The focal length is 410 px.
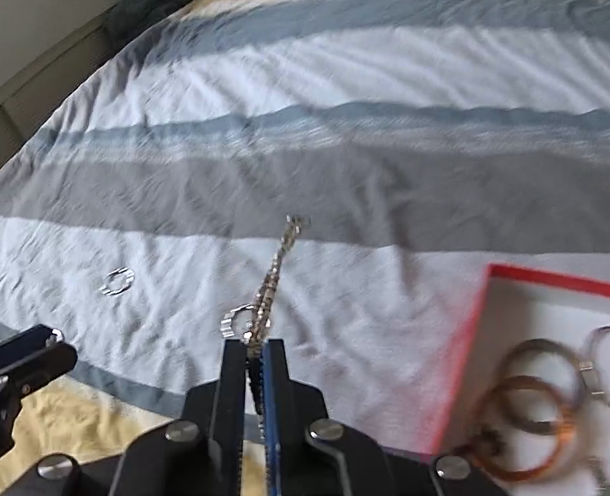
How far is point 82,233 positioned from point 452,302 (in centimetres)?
47.8

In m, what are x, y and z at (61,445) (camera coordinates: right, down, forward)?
(-0.224, 0.191, 0.305)

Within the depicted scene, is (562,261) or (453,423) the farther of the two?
(562,261)

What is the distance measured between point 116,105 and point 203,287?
0.640 metres

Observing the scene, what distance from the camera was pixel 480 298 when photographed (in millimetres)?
291

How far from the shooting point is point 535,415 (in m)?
0.249

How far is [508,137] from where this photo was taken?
1.480ft

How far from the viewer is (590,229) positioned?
0.335 meters

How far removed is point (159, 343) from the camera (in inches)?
14.46

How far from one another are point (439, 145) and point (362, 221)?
0.152m

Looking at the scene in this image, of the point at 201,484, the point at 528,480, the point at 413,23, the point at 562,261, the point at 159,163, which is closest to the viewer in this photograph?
the point at 201,484

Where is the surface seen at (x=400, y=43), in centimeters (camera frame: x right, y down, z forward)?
(18.9, -38.0, 68.8)

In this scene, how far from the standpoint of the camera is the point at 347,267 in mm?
381

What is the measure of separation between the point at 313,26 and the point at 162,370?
2.680 ft

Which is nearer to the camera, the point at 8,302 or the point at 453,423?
the point at 453,423

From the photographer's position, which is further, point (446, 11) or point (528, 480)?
point (446, 11)

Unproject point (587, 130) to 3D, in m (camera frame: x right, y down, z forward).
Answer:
(0.374, -0.148, 0.426)

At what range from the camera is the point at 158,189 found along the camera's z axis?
546 millimetres

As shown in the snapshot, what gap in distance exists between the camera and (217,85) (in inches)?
29.00

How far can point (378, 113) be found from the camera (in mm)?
535

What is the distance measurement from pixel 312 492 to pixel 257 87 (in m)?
0.706

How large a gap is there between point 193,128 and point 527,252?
0.530 m

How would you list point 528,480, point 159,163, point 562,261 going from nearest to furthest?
1. point 528,480
2. point 562,261
3. point 159,163
